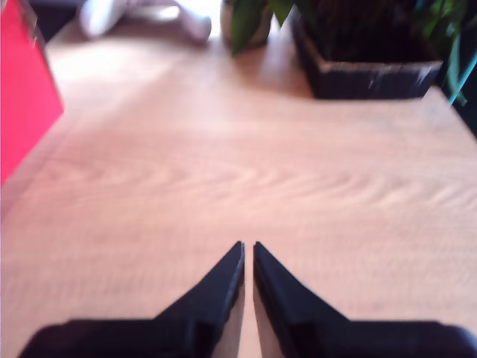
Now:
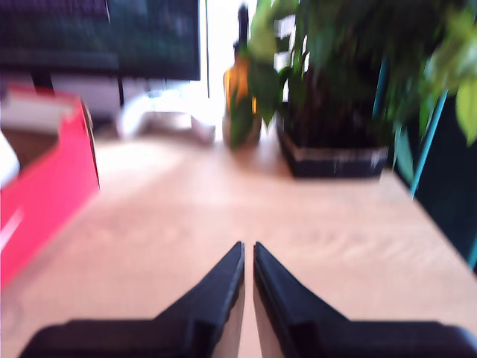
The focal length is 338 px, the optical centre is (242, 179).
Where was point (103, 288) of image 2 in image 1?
[76, 251]
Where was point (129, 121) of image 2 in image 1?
[96, 12]
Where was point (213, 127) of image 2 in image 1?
[208, 19]
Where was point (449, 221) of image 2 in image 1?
out of view
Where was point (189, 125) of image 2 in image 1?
[176, 16]
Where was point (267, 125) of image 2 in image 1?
[280, 22]
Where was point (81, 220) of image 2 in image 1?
[42, 153]
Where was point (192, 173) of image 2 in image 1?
[184, 86]
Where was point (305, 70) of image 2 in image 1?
out of view
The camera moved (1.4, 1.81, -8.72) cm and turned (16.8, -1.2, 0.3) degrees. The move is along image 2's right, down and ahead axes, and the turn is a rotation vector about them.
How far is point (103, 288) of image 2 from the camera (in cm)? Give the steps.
Same point in image 1: (76, 251)
Lens distortion: small
Corrected for the turn = (76, 251) rotated by (-16.8, 1.2, -0.3) degrees = (67, 365)
Shift in y = 365 - 288 = 77 px
Pixels from centre = 365 - 179 = 186 px
Depth = (focal length * move down - pixels from centre * move ahead) / shift = (338 * 1.81 - 186 * (-8.72)) / 77 = (611.78 - (-1621.92)) / 77 = 2233.7 / 77 = 29.0 cm
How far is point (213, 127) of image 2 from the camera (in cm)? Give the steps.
Same point in image 1: (208, 19)
Lens distortion: small
Corrected for the turn = (208, 19) rotated by (-16.8, 1.2, -0.3) degrees = (217, 129)
Shift in x = 217 - 213 = 4 px, too small to triangulate
Estimated depth: about 54.0 cm
